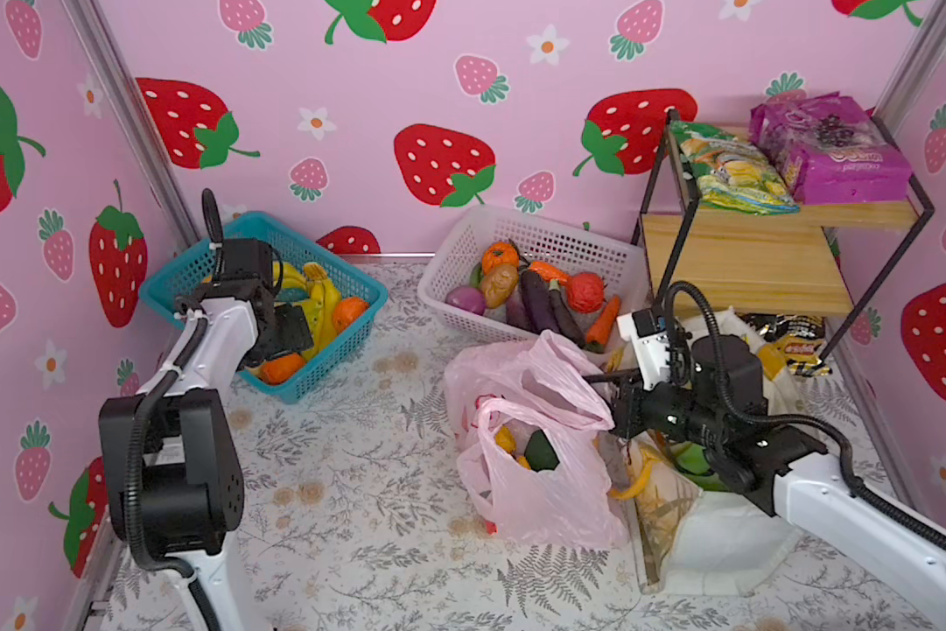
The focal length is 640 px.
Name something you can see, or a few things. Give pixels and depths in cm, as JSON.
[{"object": "white paper grocery bag", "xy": [728, 544], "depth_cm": 76.2}, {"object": "small orange pumpkin", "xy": [498, 254], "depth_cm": 117.7}, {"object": "purple snack bag", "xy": [830, 149], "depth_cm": 79.6}, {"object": "black wire wooden shelf", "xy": [693, 255], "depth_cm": 86.4}, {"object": "white plastic basket", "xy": [461, 238], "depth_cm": 117.2}, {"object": "black yellow chips bag", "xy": [791, 342], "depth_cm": 100.3}]
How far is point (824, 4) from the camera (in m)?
0.917
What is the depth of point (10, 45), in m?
0.779
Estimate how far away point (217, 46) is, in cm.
95.3
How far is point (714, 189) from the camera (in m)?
0.776
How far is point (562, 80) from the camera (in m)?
1.009
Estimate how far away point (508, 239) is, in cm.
119.6
